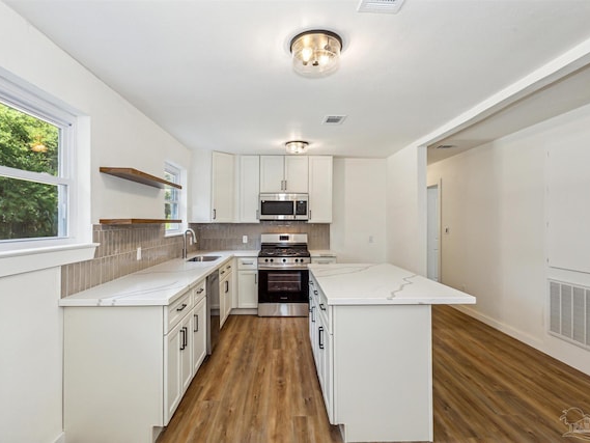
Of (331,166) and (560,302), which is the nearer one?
(560,302)

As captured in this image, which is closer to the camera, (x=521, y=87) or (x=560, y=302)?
(x=521, y=87)

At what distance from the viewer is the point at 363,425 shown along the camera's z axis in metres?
1.79

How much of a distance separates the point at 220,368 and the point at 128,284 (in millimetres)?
1185

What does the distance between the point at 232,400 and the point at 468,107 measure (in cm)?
316

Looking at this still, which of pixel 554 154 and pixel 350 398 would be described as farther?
pixel 554 154

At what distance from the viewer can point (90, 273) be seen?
195 centimetres

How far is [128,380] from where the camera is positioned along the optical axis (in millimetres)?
1705

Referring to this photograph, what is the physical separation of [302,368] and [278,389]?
377 millimetres

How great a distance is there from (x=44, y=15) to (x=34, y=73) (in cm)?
29

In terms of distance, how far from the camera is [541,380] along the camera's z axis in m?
2.52

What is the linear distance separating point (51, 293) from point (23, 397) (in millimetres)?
520

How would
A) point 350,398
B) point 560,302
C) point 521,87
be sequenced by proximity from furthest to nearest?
point 560,302 → point 521,87 → point 350,398

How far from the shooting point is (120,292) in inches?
72.7

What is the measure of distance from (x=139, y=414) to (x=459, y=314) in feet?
13.6

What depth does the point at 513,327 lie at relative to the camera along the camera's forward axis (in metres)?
3.43

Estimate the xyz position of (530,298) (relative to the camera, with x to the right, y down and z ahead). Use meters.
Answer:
(2.57, 0.84, 3.23)

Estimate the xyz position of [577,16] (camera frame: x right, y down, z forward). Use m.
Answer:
(1.39, -1.01, 1.46)

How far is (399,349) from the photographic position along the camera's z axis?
1.80 m

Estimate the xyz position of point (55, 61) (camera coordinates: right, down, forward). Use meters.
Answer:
(-1.38, -0.92, 1.62)

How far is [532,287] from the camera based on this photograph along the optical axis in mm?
3216

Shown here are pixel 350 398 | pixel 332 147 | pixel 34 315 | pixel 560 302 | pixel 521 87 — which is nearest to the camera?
pixel 34 315

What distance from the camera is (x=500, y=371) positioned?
8.67 ft
